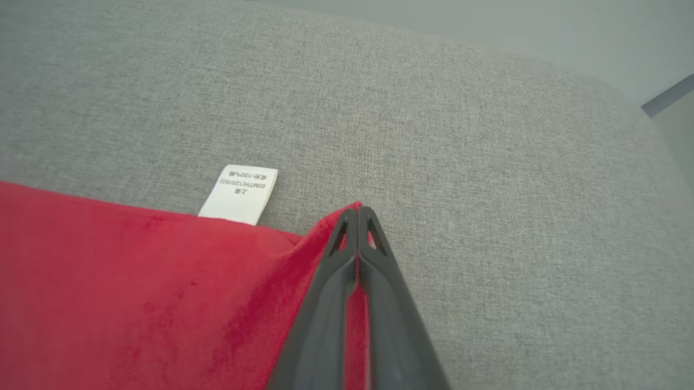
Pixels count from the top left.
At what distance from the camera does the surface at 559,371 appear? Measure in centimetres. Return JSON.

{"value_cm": 12}

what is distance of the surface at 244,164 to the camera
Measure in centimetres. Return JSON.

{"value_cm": 14}

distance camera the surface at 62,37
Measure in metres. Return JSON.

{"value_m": 0.15}

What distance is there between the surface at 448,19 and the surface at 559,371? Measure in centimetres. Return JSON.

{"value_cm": 44}

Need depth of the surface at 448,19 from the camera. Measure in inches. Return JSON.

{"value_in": 15}

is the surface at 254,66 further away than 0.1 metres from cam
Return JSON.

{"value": true}

